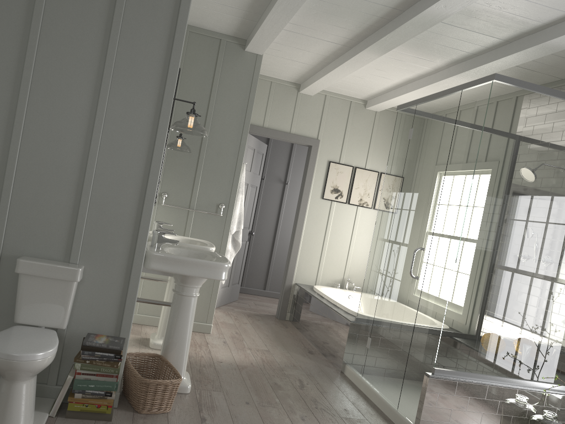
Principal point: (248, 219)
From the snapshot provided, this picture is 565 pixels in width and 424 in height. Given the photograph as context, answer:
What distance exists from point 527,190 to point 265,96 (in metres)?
3.24

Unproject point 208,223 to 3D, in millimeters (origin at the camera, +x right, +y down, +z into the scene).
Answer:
(-373, 40, 4602)

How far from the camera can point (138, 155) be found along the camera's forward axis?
2727 millimetres

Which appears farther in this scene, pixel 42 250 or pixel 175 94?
pixel 175 94

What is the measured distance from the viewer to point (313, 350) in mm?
4764

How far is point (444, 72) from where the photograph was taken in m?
4.31

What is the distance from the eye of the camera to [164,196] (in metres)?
4.46

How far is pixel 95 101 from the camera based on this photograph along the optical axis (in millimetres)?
2665

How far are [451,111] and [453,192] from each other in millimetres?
607

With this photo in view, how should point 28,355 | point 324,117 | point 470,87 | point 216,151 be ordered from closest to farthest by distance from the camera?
point 28,355
point 470,87
point 216,151
point 324,117

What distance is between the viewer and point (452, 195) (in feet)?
10.5

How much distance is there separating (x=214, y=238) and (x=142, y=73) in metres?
2.18

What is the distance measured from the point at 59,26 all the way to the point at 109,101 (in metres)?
0.46

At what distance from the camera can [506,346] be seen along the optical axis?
10.3ft

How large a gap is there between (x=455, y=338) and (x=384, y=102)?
313 centimetres

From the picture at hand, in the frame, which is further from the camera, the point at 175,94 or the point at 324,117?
the point at 324,117

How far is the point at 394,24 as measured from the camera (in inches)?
136

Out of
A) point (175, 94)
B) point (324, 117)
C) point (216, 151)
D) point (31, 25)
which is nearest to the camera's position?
point (31, 25)

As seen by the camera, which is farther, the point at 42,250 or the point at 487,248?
the point at 487,248

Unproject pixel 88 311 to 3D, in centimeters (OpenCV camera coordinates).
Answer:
(-90, 51, 273)

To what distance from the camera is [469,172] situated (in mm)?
3071

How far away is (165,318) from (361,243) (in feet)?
9.64

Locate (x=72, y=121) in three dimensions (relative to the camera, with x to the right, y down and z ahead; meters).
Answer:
(-0.95, -0.53, 2.65)
